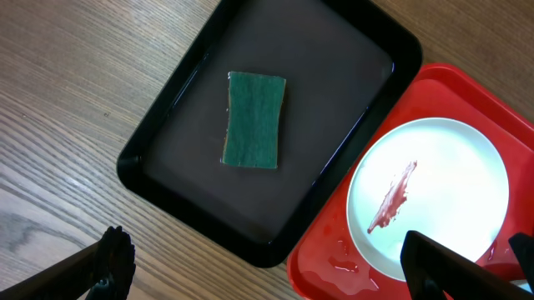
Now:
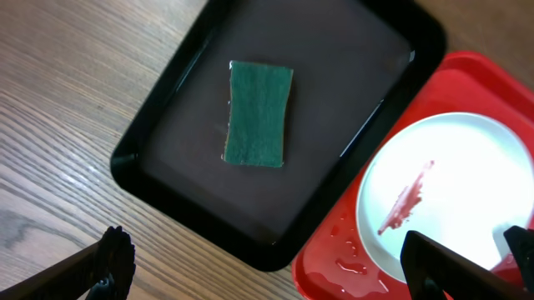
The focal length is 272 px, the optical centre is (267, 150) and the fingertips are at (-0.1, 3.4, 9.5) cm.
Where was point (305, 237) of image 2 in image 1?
[299, 236]
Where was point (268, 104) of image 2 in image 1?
[263, 111]
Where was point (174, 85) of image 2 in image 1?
[177, 93]
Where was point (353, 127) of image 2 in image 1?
[342, 131]
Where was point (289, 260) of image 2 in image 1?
[284, 257]
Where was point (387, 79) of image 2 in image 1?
[371, 88]
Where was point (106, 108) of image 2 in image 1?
[112, 115]
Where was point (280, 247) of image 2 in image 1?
[276, 245]
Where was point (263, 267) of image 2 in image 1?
[259, 263]
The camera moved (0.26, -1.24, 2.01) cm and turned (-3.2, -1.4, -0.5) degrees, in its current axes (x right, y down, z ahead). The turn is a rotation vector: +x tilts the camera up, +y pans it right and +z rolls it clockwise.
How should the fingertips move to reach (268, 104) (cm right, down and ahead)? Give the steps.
Same point in image 1: (263, 111)
Lens distortion: small
Corrected for the turn = (263, 111) rotated by (3.2, 1.4, 0.5) degrees = (270, 95)
Shift in y = 95 - 104 = -9 px, too small to triangulate
Estimated depth ≈ 23.9 cm
Right of the camera = (x - centre x) * depth / focal length = (268 - 267) * 23.9 / 272 = 0.1 cm
Down from the camera = (y - centre y) * depth / focal length = (104 - 150) * 23.9 / 272 = -4.0 cm
Offset = (right, down, depth) - fingertips = (0.1, -4.0, 23.9) - (-0.1, 3.4, 9.5) = (0.2, -7.4, 14.4) cm
Between the fingers? no
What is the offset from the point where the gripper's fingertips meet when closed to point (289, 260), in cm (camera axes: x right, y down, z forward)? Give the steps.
Same point in image 1: (284, 257)
Lens distortion: small
Corrected for the turn = (284, 257) rotated by (3.2, 1.4, 0.5) degrees = (289, 240)
Shift in y = 240 - 260 = -20 px
Pixels from centre = 240 - 150 = 90 px
Depth = (focal length * move down - pixels from centre * move ahead) / shift = (272 * (-1.24) - 90 * 2.01) / (-20) = (-337.28 - 180.9) / (-20) = -518.18 / (-20) = 25.9 cm
Right of the camera = (x - centre x) * depth / focal length = (289 - 267) * 25.9 / 272 = 2.1 cm
Down from the camera = (y - centre y) * depth / focal length = (260 - 150) * 25.9 / 272 = 10.5 cm
Offset = (right, down, depth) - fingertips = (2.1, 10.5, 25.9) - (-0.1, 3.4, 9.5) = (2.2, 7.1, 16.4) cm
Between the fingers? no
